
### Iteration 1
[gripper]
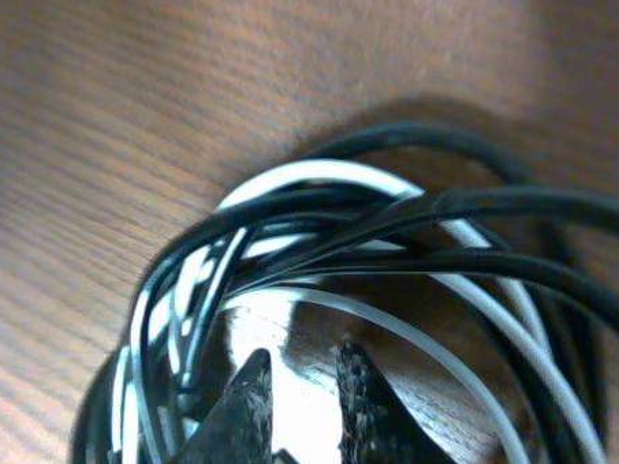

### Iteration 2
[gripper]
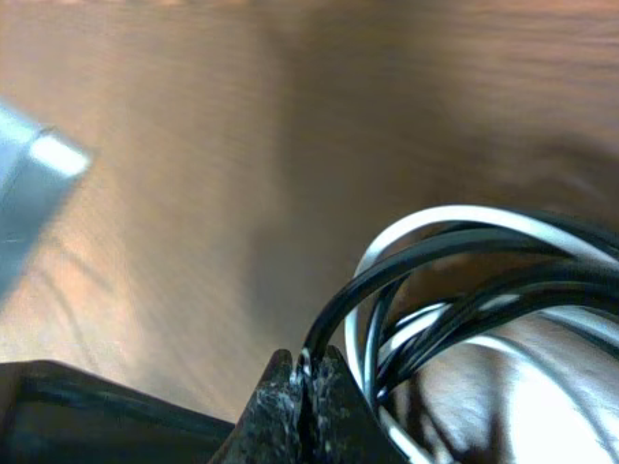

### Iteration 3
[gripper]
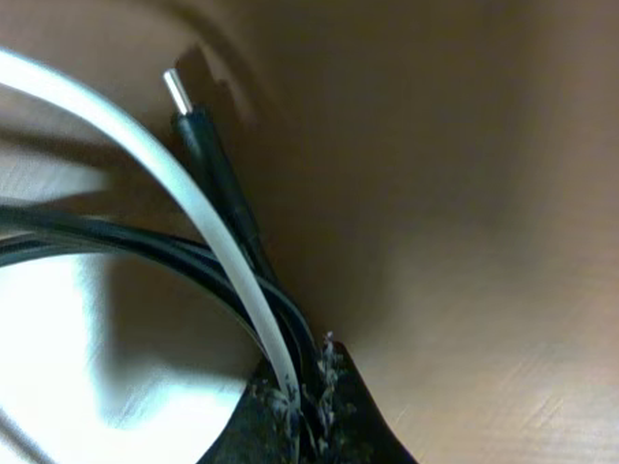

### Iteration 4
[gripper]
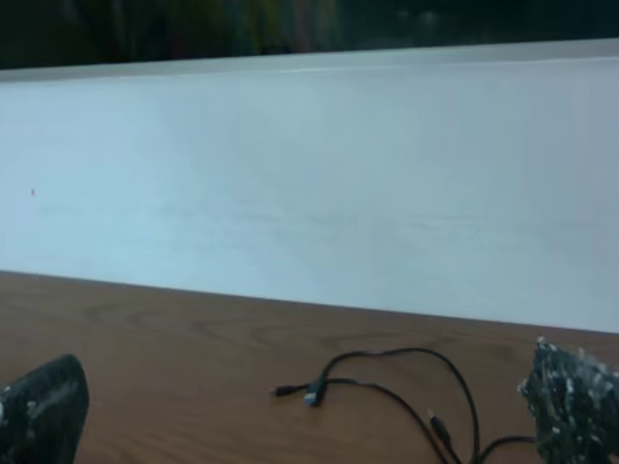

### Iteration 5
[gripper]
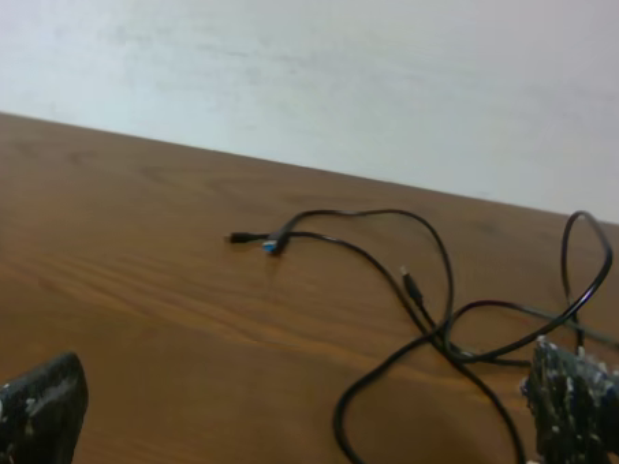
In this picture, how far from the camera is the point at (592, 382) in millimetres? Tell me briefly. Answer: Its depth is about 79mm.
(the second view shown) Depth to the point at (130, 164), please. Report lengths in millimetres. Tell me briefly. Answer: 273mm.
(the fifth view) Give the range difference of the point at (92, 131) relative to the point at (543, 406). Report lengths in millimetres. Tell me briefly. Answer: Just about 549mm.
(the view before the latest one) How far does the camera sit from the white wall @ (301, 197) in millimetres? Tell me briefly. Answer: Somewhere near 625mm.
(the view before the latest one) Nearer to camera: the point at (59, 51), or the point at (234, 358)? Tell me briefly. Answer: The point at (234, 358) is closest.
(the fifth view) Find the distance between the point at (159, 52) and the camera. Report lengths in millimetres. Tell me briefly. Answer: I'd say 569mm.
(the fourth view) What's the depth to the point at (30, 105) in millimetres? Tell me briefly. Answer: That's 686mm.
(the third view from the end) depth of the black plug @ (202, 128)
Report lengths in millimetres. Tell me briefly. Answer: It's 81mm away.
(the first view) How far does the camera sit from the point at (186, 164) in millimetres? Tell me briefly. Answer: 106mm from the camera.
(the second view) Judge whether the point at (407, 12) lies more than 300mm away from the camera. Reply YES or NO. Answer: NO
